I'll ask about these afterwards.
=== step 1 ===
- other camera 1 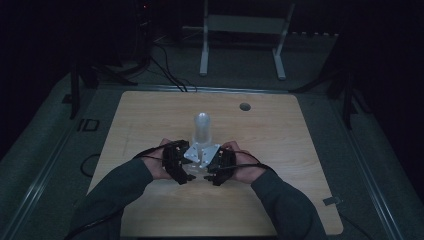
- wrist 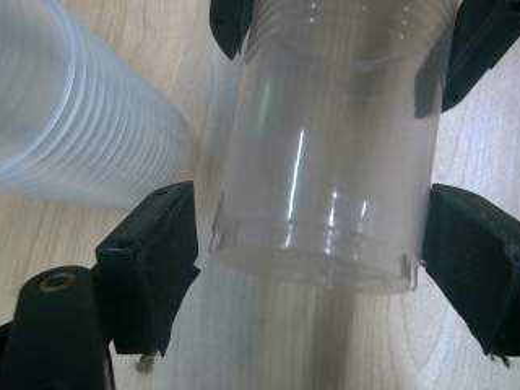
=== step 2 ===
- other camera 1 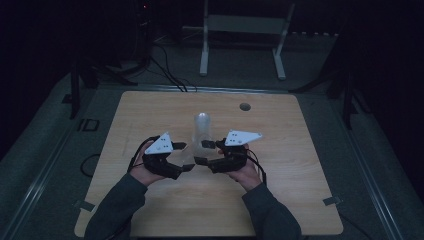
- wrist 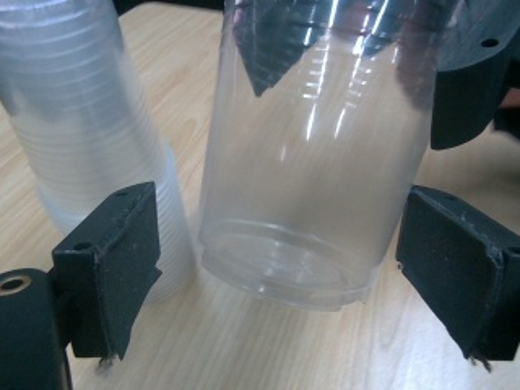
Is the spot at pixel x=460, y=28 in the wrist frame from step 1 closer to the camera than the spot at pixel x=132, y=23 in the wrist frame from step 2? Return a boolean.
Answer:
True
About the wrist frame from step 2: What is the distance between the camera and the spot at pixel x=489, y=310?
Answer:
7.3 centimetres.
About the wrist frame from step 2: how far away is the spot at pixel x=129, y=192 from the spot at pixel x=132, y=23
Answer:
54.6 centimetres.
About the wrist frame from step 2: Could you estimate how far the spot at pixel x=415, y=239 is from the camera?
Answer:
9.8 centimetres.
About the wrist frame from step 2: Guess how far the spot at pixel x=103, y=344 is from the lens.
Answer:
7.1 centimetres.
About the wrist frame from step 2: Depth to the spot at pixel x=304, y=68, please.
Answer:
10.5 centimetres.
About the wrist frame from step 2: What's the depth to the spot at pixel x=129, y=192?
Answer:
9.4 centimetres.
